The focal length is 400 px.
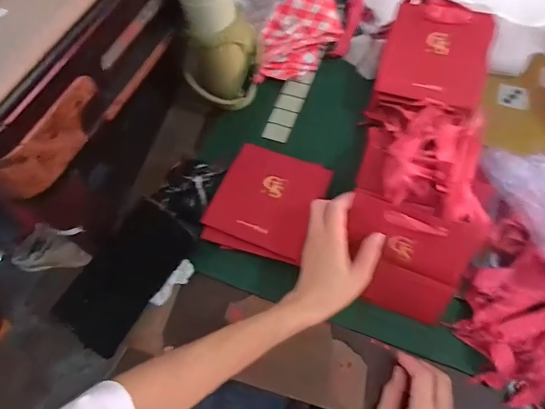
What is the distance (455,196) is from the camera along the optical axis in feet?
1.430

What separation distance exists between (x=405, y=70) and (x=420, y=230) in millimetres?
273

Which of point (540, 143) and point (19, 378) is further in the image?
point (19, 378)

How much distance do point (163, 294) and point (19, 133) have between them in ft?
0.841

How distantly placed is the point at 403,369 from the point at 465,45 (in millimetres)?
440

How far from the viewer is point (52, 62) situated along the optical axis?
0.381 m

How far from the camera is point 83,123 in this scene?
1.452 feet

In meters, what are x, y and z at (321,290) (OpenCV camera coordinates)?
(0.052, 0.090, 0.422)

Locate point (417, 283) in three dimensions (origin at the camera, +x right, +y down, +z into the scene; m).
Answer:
(0.167, 0.092, 0.464)

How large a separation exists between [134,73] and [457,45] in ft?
1.445

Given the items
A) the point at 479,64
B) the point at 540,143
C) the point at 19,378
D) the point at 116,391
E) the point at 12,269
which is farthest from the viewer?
the point at 19,378

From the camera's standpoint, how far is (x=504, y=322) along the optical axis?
1.486 feet

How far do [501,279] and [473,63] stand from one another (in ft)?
0.991

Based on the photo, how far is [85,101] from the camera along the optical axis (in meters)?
0.433

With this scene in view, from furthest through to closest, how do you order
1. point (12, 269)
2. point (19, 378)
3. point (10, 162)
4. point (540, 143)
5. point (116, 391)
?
point (19, 378) → point (12, 269) → point (540, 143) → point (10, 162) → point (116, 391)

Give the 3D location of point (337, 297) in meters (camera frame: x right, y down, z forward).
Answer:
(0.068, 0.098, 0.423)

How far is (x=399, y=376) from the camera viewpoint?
45.0 centimetres

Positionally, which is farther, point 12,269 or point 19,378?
point 19,378

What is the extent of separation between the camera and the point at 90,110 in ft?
1.466

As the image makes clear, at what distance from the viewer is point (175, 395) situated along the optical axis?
1.224 ft

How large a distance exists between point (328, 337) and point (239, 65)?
0.393 metres

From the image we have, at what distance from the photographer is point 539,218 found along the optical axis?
44.5cm

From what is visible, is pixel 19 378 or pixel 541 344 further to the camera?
pixel 19 378
